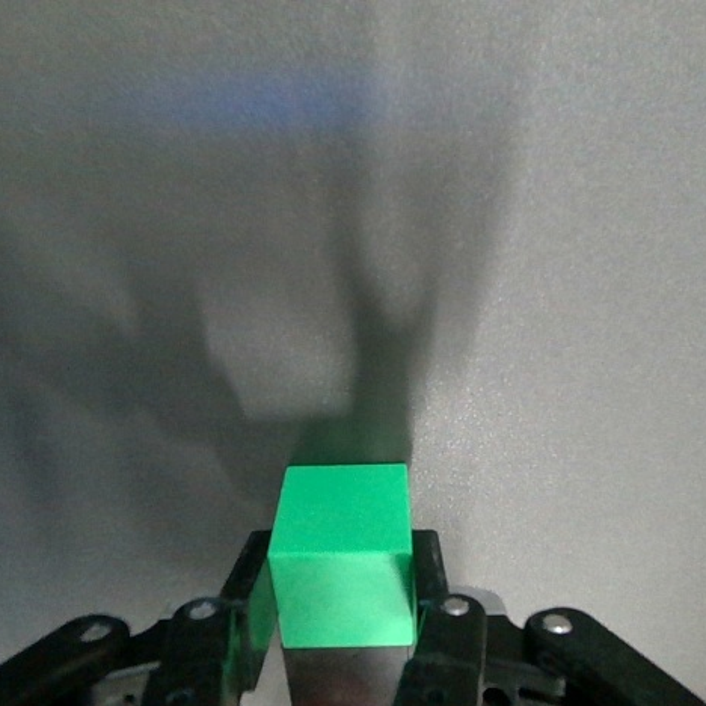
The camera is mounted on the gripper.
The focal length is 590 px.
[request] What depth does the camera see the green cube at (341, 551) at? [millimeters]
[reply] Estimated at 138 mm.
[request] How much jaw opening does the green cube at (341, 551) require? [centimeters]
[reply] About 3.3 cm across.
